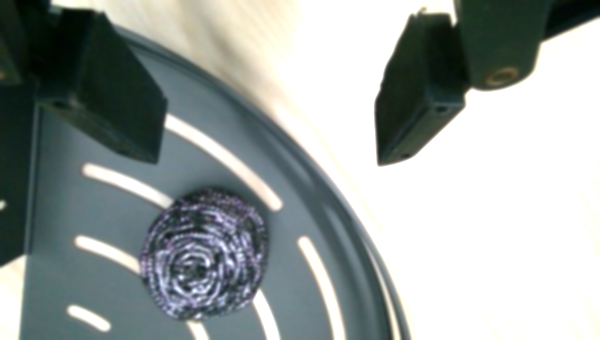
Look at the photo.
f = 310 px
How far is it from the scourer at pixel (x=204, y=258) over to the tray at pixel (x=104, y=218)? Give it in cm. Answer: Around 7.3 cm, point to point.
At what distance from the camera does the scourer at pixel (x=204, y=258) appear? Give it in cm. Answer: Somewhere near 13.7 cm.
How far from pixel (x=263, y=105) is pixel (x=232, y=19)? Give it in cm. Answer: About 4.8 cm.
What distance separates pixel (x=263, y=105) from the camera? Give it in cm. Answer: It's 17.0 cm away.
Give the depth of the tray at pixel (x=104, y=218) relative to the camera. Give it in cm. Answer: The tray at pixel (x=104, y=218) sits about 16.7 cm away.
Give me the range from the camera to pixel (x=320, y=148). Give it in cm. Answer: 17.6 cm from the camera.
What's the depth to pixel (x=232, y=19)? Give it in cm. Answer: Approximately 16.3 cm.
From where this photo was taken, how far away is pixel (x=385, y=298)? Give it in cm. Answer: Roughly 19.0 cm from the viewpoint.
